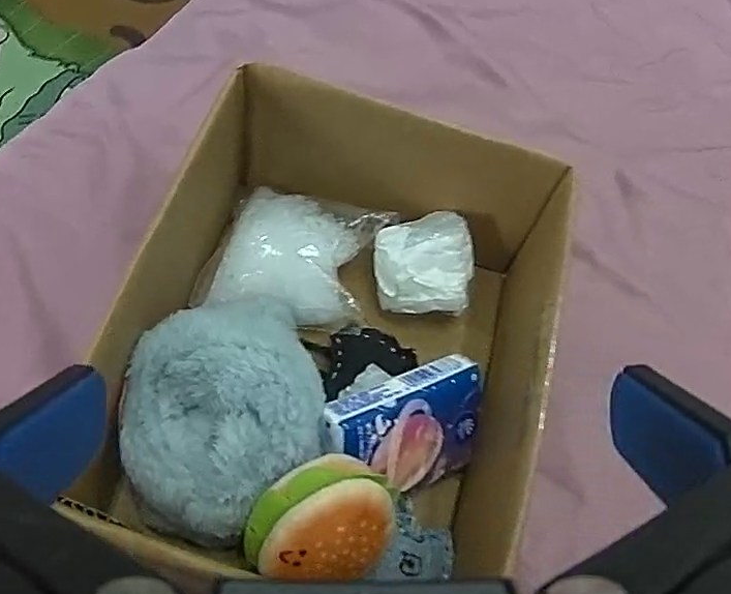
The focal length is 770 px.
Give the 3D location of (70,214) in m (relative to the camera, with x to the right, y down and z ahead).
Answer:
(-0.147, -0.038, 0.363)

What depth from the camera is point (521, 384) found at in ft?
0.95

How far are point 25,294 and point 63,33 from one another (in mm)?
785

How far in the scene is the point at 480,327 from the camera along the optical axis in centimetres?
37.0

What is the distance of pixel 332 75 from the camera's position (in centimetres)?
43.2

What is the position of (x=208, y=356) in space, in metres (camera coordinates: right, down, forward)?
(-0.057, 0.022, 0.276)

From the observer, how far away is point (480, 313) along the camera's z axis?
0.37 meters

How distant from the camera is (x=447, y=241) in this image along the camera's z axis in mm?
336

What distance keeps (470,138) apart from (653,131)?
0.20 m

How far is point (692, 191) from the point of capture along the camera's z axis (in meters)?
0.43

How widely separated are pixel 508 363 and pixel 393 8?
25.6 centimetres

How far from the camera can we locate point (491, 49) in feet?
1.52

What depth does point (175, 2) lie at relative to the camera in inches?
41.11

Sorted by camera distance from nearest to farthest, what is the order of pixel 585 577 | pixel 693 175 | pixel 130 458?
pixel 585 577
pixel 130 458
pixel 693 175

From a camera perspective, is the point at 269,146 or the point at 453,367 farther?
the point at 269,146

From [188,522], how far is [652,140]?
35.0 cm

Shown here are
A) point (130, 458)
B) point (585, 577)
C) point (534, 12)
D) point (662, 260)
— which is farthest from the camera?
point (534, 12)

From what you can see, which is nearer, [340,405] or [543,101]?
[340,405]

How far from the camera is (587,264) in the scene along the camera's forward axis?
1.311 feet

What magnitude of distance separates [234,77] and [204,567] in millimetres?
196

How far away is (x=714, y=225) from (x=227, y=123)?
0.937 feet

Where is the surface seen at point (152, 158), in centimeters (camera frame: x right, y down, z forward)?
(-11.0, -6.9, 38.2)
